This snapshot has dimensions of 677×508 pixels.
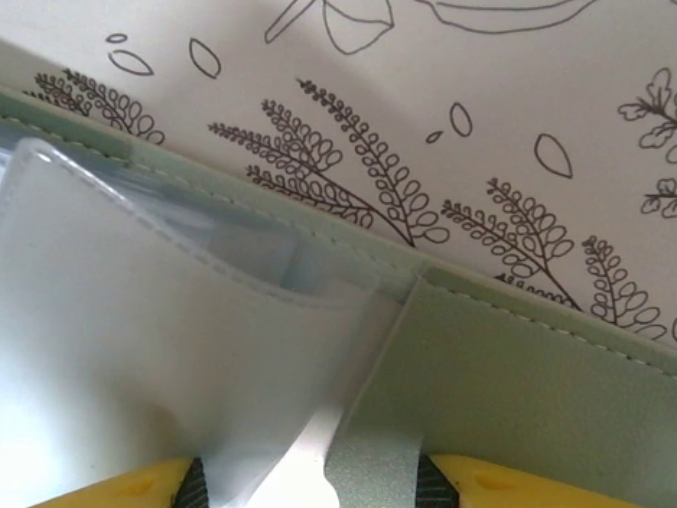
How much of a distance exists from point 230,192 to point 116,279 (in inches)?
0.86

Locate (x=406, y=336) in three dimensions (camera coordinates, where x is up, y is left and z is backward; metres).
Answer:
(-0.012, -0.010, -0.085)

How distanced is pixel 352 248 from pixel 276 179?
15mm

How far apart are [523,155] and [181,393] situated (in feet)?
0.201

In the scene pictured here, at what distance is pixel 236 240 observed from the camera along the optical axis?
0.082m

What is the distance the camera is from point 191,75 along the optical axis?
0.075m

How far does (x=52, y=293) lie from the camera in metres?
0.084

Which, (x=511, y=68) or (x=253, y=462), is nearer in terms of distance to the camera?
(x=511, y=68)

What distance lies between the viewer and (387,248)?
0.081 metres

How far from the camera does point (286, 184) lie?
3.12 inches

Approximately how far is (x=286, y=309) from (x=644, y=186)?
51 mm

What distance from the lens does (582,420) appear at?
8.9 cm

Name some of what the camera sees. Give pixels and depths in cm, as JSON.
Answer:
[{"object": "holder", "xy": [536, 397], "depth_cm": 8.7}]

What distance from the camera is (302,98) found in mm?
75

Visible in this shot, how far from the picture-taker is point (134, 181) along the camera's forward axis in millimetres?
79

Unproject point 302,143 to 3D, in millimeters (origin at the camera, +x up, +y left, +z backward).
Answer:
(15, 5, -77)
